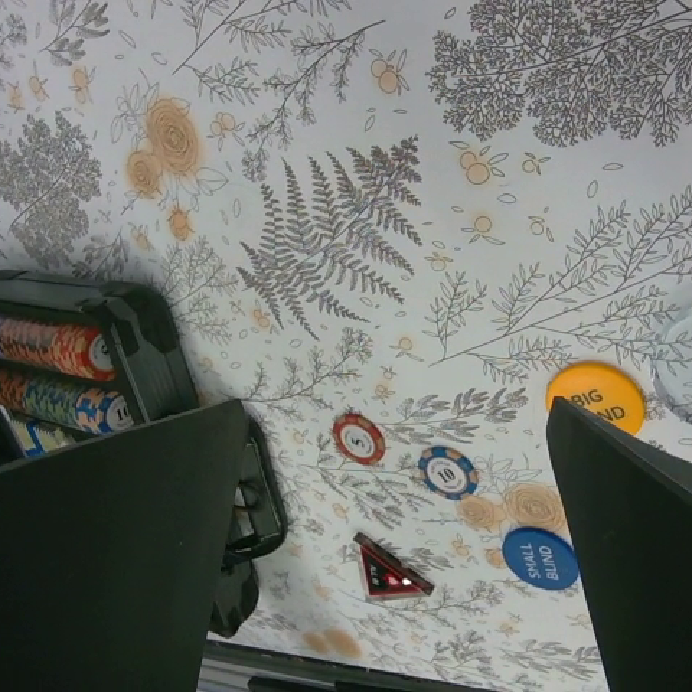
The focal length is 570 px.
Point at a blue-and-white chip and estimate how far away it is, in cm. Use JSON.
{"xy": [446, 472], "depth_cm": 35.8}
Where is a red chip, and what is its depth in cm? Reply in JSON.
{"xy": [359, 437], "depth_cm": 38.0}
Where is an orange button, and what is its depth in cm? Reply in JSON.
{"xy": [596, 397], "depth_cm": 28.4}
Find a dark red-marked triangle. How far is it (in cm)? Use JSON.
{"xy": [389, 570], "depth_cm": 42.6}
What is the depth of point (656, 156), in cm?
22.6
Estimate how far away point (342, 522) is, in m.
0.439
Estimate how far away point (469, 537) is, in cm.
38.0
